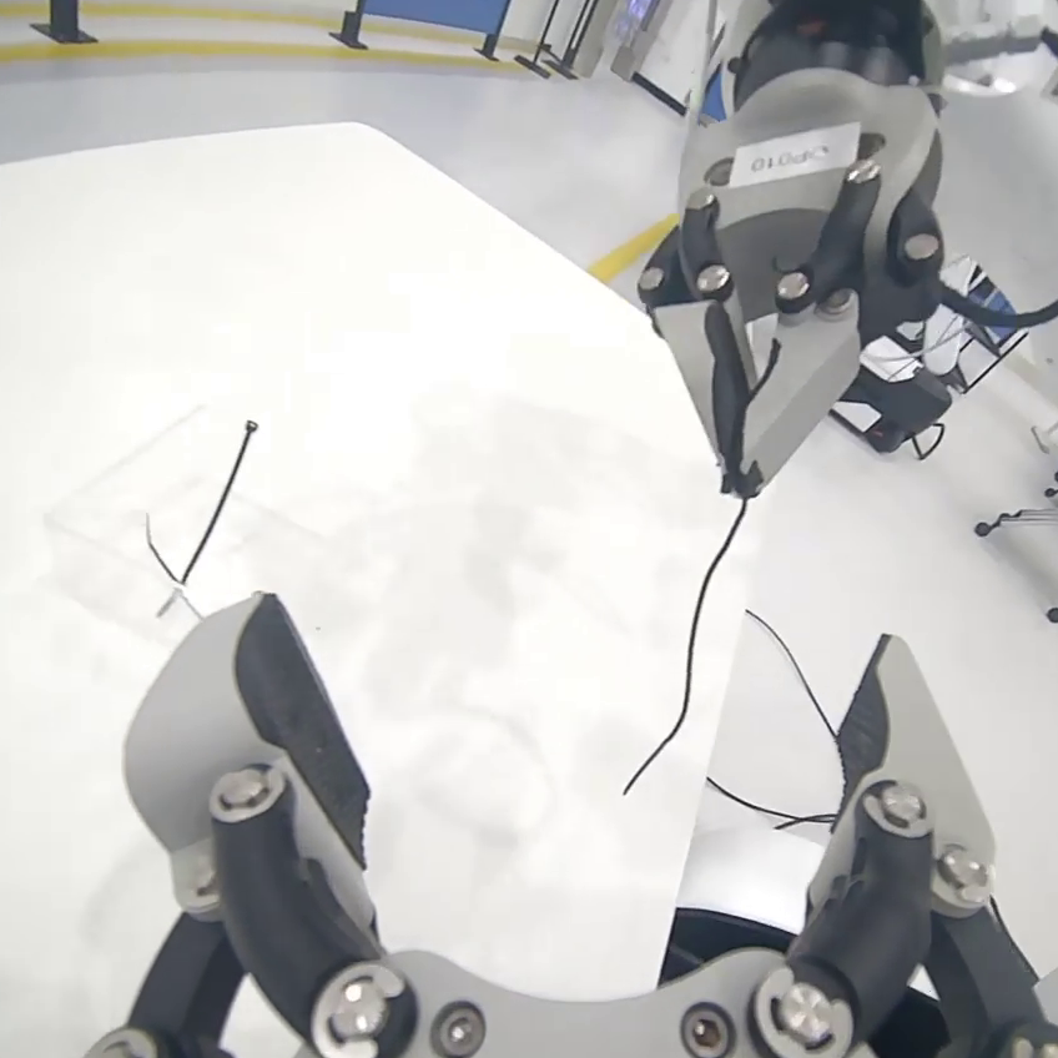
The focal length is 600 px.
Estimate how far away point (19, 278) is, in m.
0.311
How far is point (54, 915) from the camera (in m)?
0.181
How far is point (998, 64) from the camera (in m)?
0.178
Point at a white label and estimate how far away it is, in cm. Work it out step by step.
Location: (822, 147)
Opposite edges: (733, 166), (857, 143)
Span in pixels = sqrt((857 - 733)**2 + (166 - 143)**2) = 126 px
True span ~ 3.3 cm
Distance = focal length * true span / span in pixels = 600 * 3.3 / 126 = 15.7 cm
